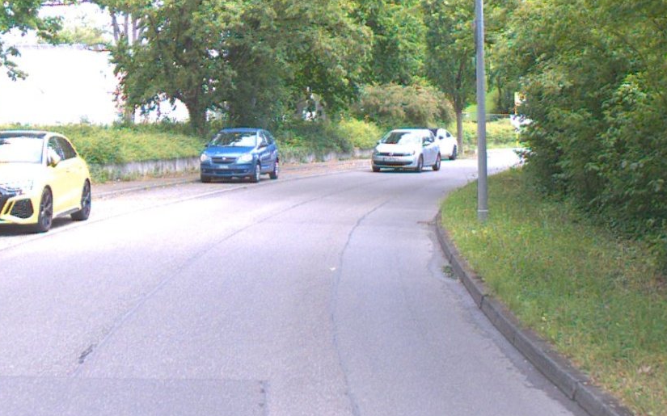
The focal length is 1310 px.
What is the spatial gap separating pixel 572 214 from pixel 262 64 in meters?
28.1

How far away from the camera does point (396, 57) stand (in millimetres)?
54233

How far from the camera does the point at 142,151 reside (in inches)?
1459

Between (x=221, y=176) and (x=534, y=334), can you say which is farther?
(x=221, y=176)

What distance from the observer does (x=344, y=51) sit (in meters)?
44.4

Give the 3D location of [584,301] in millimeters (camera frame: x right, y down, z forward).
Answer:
(1875, 664, 10014)

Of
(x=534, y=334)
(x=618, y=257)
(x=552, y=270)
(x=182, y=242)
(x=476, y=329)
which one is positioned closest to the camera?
(x=534, y=334)

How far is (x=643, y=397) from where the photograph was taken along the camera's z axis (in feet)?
23.5

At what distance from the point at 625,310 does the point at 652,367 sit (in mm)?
2017

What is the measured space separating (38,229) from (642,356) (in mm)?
12216

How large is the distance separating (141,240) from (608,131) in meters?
6.96

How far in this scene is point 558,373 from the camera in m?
8.54

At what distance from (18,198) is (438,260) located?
598 centimetres

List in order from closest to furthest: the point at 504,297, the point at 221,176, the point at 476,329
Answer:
the point at 476,329, the point at 504,297, the point at 221,176

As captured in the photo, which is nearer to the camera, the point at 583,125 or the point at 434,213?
the point at 583,125

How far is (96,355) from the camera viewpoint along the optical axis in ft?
29.5

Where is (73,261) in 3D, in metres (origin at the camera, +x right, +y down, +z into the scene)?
(-3.06, 0.60, 15.21)

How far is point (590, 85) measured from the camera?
1989 cm

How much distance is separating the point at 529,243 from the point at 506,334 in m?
5.45

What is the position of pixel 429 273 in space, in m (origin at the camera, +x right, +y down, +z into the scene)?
(1.07, 0.69, 14.77)

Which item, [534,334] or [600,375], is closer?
[600,375]

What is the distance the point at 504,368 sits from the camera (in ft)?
29.1

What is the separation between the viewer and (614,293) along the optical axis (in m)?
10.7
